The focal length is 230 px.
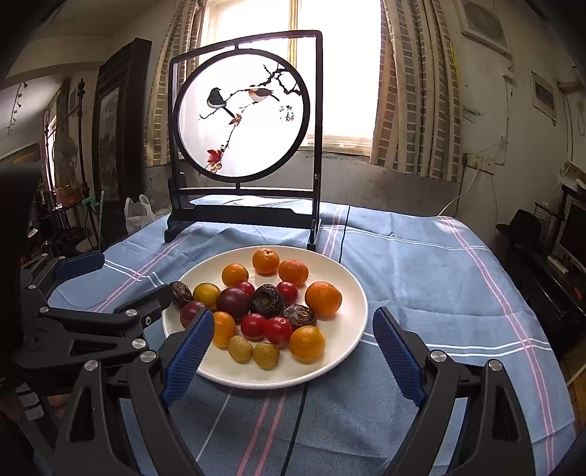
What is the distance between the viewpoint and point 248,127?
40.1cm

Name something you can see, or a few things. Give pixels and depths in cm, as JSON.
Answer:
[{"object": "black-framed bird-painting screen", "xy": [245, 121], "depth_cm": 39.5}, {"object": "round white glazed plate", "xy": [351, 329], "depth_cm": 23.5}, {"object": "blue striped tablecloth", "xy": [421, 271], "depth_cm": 37.3}]

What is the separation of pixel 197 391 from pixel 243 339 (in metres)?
0.078

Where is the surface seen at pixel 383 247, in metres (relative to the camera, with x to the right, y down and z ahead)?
(0.188, -0.004, 0.451)

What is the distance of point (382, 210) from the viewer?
3.569 ft

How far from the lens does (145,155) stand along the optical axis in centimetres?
95.2

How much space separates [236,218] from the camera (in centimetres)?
49.2

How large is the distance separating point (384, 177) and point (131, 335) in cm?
113.4

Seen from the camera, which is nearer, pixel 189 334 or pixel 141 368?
pixel 141 368

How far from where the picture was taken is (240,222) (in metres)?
0.493

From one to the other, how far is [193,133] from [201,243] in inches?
9.63

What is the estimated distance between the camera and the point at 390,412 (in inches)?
6.25

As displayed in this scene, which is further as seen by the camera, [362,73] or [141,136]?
[141,136]

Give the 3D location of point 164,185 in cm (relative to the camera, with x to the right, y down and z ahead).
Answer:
(-90.1, -43.9, 132.8)

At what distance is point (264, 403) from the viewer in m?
0.177

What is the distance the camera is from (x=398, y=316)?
0.271 metres

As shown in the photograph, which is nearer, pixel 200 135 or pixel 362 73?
pixel 200 135

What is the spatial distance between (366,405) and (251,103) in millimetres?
510
